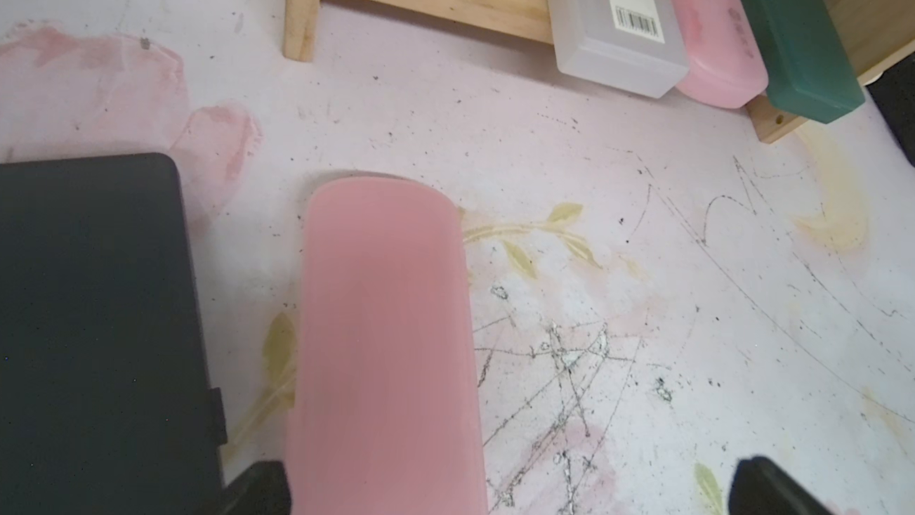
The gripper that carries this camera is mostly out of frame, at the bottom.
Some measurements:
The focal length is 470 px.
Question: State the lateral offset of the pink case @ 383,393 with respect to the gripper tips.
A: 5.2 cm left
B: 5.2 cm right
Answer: A

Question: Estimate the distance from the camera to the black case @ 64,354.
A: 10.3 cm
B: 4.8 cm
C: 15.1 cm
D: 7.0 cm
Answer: C

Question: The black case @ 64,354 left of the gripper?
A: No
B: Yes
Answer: B

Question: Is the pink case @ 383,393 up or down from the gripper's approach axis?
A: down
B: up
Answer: A

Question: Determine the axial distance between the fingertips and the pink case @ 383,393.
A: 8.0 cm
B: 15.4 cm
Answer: A

